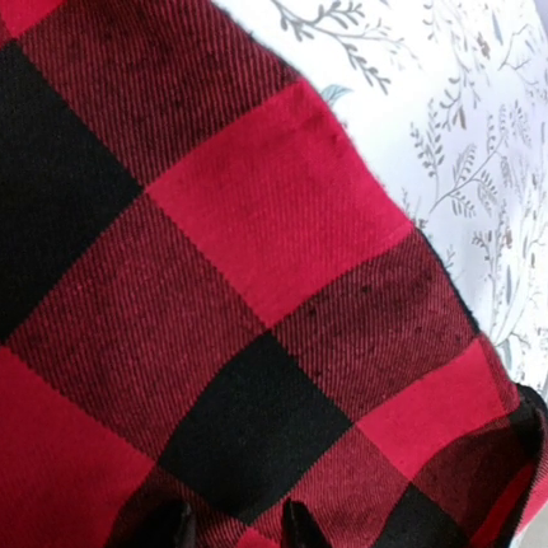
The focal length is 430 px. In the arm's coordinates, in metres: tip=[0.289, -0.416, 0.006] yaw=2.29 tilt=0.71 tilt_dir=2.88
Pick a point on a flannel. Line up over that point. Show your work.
Flannel: at (131, 282)
Where the gripper would land: (235, 517)
Offset right in the image ~ -0.023 m
Offset up in the image ~ 0.056 m
Image right, in the arm's axes = (cos(yaw), sin(yaw)) = (cos(2.29), sin(2.29)) = (-0.659, 0.752)
Image up, in the arm's axes = (-sin(yaw), cos(yaw)) = (-0.752, -0.659)
Move = offset right * image right + offset up * image up = -0.023 * (-0.659, 0.752) + 0.056 * (-0.752, -0.659) = (-0.027, -0.054) m
New position = tip + move = (0.289, -0.416) + (-0.027, -0.054) = (0.262, -0.470) m
Distance to move = sqrt((-0.027)**2 + (-0.054)**2) = 0.060 m
Already lined up (within 0.02 m)? 0.060 >= 0.02, so no
